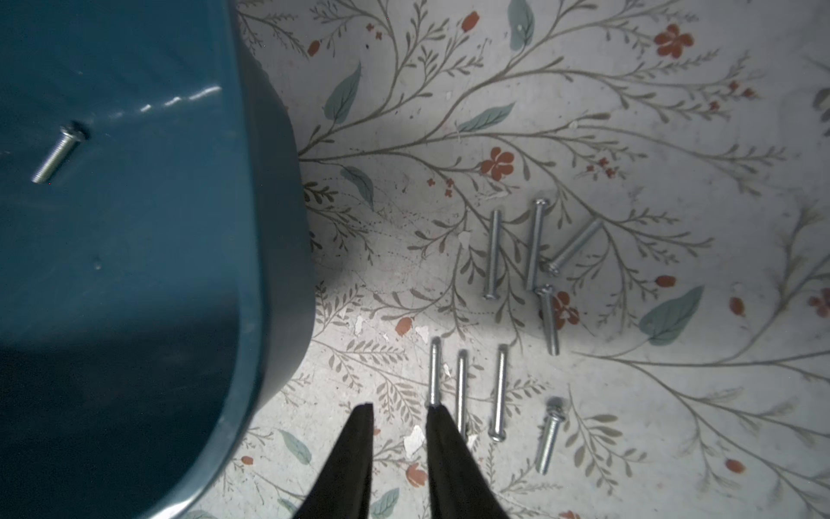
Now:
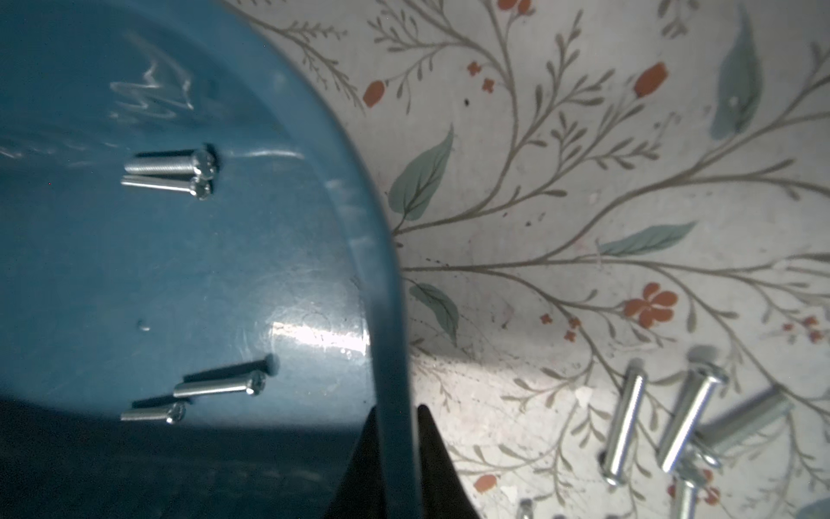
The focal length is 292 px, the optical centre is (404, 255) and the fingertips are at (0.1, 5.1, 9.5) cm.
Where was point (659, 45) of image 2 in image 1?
[471, 2]
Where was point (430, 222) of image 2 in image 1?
[350, 123]
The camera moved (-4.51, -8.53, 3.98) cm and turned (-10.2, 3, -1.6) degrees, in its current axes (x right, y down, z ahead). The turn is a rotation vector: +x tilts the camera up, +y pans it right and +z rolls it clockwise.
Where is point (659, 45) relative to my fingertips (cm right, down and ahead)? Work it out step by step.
Same point in image 1: (471, 2)
Lens distortion: small
With the camera's turn undone = (471, 2) rotated by (10.2, -3, 1.6) degrees = (476, -100)
Shift in x = 476 - 659 = -183 px
Pixels from centre = 476 - 404 = 72 px
Depth = (focal length * move right - pixels from centre * move ahead) / shift = (292 * (-4.51) - 72 * 3.98) / (-183) = (-1316.92 - 286.56) / (-183) = -1603.48 / (-183) = 8.8 cm
Right of the camera ~ 7.7 cm
Down from the camera ~ -5.9 cm
From the fingertips = (right, down, depth) - fingertips = (7.7, -5.9, 8.8) - (0.1, 5.1, 9.5) = (7.6, -11.0, -0.7) cm
Between the fingers? no
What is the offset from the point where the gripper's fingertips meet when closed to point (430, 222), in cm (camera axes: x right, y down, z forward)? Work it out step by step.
Same point in image 1: (350, 123)
Lens distortion: small
With the camera's turn undone = (350, 123) rotated by (10.2, -3, 1.6) degrees = (332, 50)
Shift in y = 50 - 222 = -172 px
Pixels from centre = 50 - 255 = -205 px
Depth = (focal length * move down - pixels from centre * move ahead) / shift = (292 * (-8.53) - (-205) * 3.98) / (-172) = (-2490.76 - (-815.9)) / (-172) = -1674.86 / (-172) = 9.7 cm
Right of the camera = (x - centre x) * depth / focal length = (430 - 404) * 9.7 / 292 = 0.9 cm
Down from the camera = (y - centre y) * depth / focal length = (222 - 255) * 9.7 / 292 = -1.1 cm
From the fingertips = (right, down, depth) - fingertips = (0.9, -1.1, 9.7) - (0.1, 5.1, 9.5) = (0.8, -6.2, 0.2) cm
Between the fingers? no
